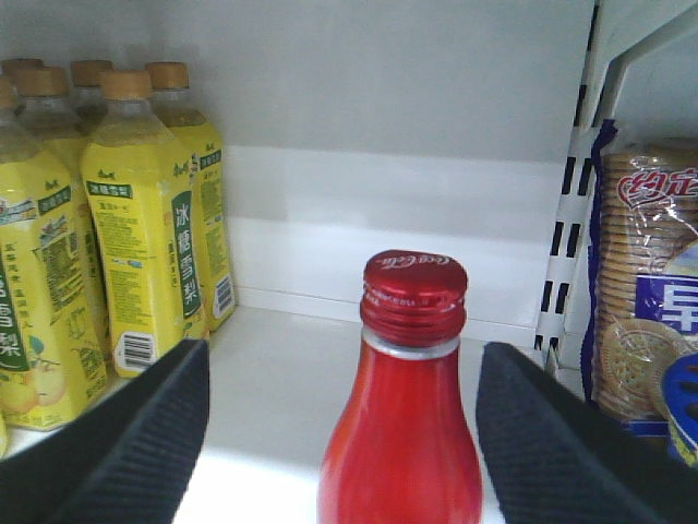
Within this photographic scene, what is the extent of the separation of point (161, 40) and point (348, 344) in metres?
0.288

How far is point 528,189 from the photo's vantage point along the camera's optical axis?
0.400 metres

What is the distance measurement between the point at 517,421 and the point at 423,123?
328 millimetres

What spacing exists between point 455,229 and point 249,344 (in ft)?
0.637

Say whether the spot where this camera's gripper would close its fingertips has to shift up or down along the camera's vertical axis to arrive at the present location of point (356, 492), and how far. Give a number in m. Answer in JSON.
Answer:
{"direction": "down", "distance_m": 0.040}

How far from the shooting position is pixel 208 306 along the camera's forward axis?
1.448 feet

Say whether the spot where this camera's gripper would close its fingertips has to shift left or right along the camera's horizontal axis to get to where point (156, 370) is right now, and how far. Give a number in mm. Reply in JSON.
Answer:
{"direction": "left", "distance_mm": 35}

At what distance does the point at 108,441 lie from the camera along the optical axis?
0.247 feet

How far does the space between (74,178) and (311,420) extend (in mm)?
221

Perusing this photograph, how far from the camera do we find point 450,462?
15.1cm

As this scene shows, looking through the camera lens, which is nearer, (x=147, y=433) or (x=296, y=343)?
(x=147, y=433)

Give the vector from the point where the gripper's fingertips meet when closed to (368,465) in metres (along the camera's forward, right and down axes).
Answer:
(0.029, 0.005, 0.031)

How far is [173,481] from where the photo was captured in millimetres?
96

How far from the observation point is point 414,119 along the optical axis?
0.401m

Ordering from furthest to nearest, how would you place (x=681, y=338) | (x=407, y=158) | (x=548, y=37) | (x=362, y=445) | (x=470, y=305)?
(x=470, y=305) > (x=407, y=158) > (x=548, y=37) > (x=681, y=338) > (x=362, y=445)

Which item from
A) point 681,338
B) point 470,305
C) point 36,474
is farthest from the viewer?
point 470,305

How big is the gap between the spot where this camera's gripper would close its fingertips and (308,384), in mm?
289

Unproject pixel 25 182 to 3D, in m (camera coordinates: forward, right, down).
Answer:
(0.298, -0.180, -0.035)

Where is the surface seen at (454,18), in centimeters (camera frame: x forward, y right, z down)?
(36.8, 7.1, -15.5)

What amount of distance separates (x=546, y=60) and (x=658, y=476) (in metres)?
0.345

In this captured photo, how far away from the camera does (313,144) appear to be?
429 mm

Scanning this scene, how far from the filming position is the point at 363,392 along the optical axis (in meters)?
0.153

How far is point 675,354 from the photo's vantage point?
31.5 cm

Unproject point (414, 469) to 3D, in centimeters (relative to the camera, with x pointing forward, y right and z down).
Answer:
(14.7, 1.7, 6.1)

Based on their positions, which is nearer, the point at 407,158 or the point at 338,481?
the point at 338,481

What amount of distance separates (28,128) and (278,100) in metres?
0.173
